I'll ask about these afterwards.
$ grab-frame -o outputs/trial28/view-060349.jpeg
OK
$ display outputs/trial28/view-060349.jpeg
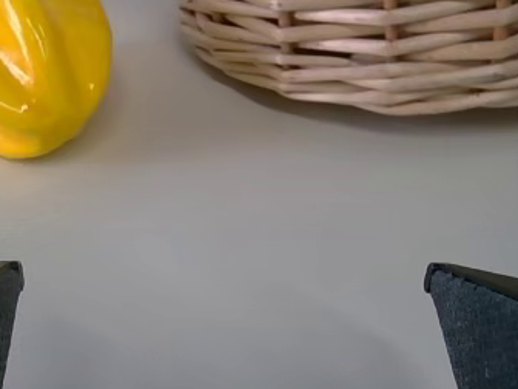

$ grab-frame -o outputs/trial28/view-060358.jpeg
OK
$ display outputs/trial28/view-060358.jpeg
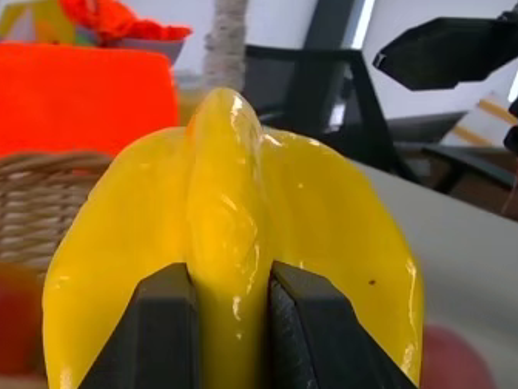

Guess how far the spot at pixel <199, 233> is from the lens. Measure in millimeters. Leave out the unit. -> 91
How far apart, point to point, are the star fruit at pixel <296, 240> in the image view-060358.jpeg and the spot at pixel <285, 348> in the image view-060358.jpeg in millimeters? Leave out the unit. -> 45
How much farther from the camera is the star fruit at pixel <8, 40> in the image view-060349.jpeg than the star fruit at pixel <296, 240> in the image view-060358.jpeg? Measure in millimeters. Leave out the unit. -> 69
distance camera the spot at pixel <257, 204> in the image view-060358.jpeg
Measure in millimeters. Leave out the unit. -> 96
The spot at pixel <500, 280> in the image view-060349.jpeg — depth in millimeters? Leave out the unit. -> 92
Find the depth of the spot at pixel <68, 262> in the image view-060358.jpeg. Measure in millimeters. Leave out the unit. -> 117
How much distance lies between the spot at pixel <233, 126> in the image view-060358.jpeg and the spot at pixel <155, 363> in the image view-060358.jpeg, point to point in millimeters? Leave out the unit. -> 60
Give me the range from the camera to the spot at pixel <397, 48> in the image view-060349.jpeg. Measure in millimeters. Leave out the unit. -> 201
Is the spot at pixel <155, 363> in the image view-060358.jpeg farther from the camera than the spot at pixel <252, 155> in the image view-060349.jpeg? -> no
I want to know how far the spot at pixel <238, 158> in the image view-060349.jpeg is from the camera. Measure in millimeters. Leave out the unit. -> 212
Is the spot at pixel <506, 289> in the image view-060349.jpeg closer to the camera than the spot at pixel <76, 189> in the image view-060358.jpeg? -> yes
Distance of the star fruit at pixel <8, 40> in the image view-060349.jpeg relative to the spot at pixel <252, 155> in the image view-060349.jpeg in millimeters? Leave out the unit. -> 88
